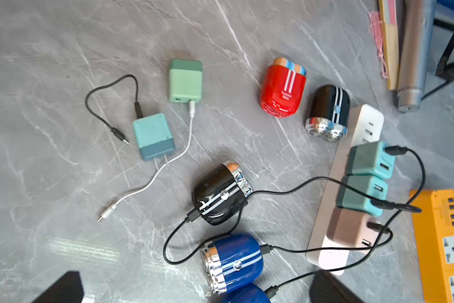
To grasp the red shaver near (281, 90), the gripper must open about 0.06 m.
Edge to edge, the black shaver near (221, 199) spans 0.07 m.
A straight line from the black shaver near (221, 199) to the red shaver near (281, 90) would be 0.15 m long.
From the white power strip near (366, 120) to the grey table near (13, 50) it is 0.47 m.
From where the picture was taken, the black shaver near (221, 199) is about 0.28 m away.
